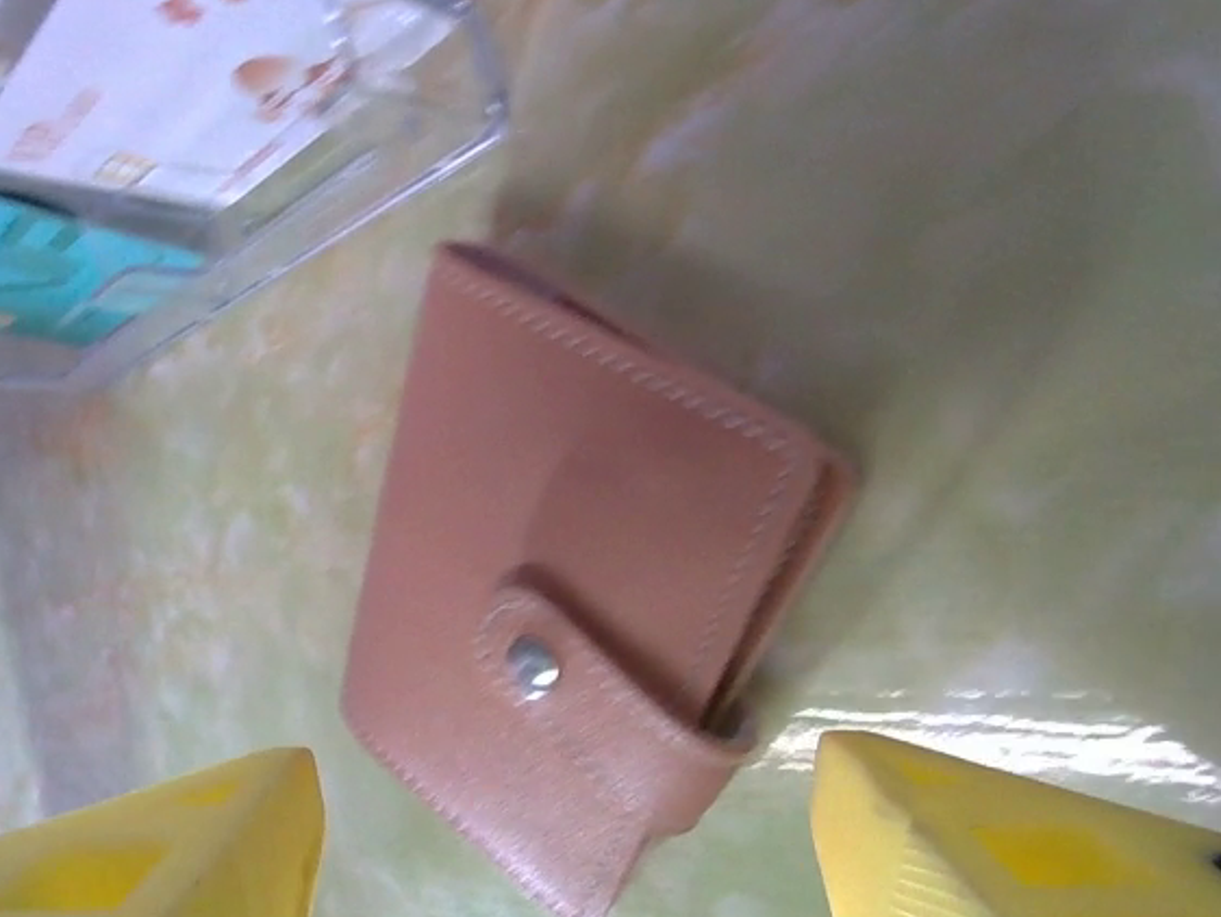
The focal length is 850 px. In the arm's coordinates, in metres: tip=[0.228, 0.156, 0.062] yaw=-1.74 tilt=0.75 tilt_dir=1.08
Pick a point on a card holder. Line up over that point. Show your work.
Card holder: at (587, 598)
Going straight down, the gripper lands at: (730, 662)
Gap right in the image: about -0.023 m
Gap up in the image: about 0.005 m
Image right, in the arm's axes = (cos(yaw), sin(yaw)) = (cos(-1.74), sin(-1.74)) = (-0.168, -0.986)
Image up, in the arm's axes = (-sin(yaw), cos(yaw)) = (0.986, -0.168)
Move = gap right * image right + gap up * image up = -0.023 * (-0.168, -0.986) + 0.005 * (0.986, -0.168) = (0.009, 0.022) m
Target = tip + move = (0.228, 0.156) + (0.009, 0.022) = (0.237, 0.178) m
Length of the move = sqrt(0.009^2 + 0.022^2) = 0.024 m
Already lined up (within 0.02 m)? 0.024 >= 0.02, so no
